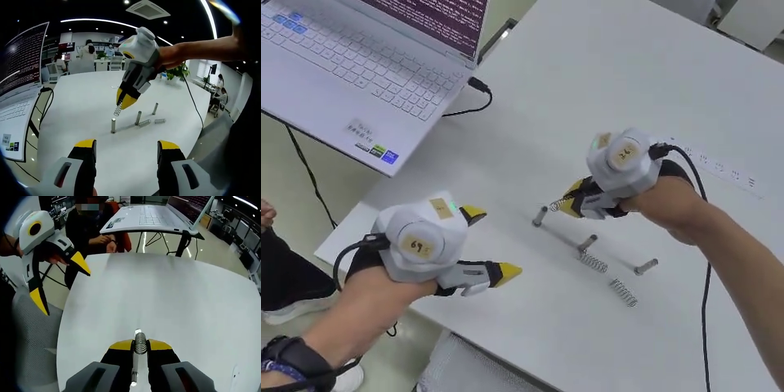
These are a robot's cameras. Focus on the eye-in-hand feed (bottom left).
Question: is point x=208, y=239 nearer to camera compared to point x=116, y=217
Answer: No.

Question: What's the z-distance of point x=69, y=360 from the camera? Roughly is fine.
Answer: 18 cm.

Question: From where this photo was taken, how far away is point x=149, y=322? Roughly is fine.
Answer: 23 cm.

